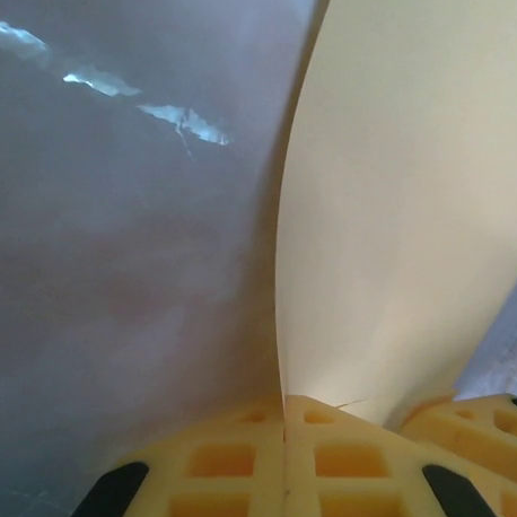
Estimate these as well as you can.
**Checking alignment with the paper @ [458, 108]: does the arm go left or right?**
right

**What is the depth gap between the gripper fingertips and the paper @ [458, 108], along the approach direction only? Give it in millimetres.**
30

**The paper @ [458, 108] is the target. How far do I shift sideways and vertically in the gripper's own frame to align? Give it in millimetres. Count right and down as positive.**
37, -58

